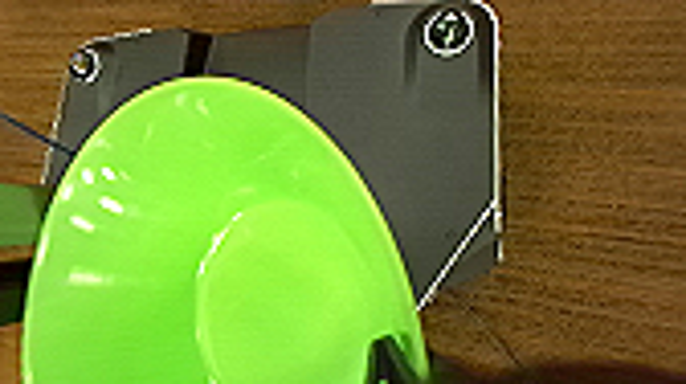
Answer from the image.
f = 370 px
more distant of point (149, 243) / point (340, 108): point (340, 108)
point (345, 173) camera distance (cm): 12.4
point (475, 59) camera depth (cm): 41.5
